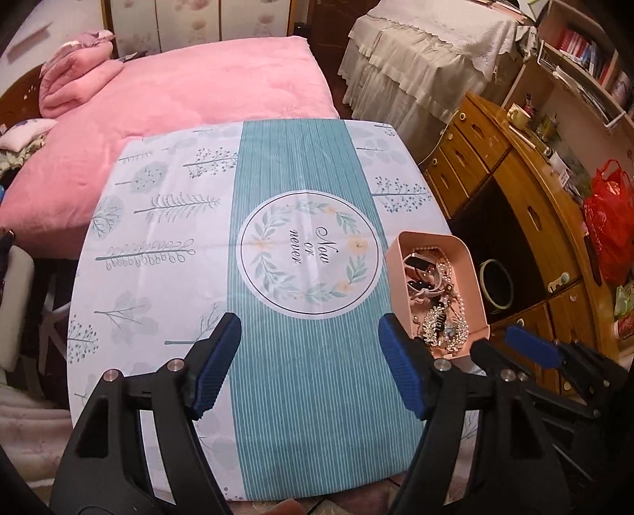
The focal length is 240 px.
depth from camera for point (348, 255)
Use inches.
Around 13.4 in.

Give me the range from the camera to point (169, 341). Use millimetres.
The depth is 252 mm.

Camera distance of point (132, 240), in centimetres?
Roughly 31.0 cm.

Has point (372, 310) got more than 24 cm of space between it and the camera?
yes

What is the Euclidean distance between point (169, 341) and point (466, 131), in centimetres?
The distance is about 117.0 cm.

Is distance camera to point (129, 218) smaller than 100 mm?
no

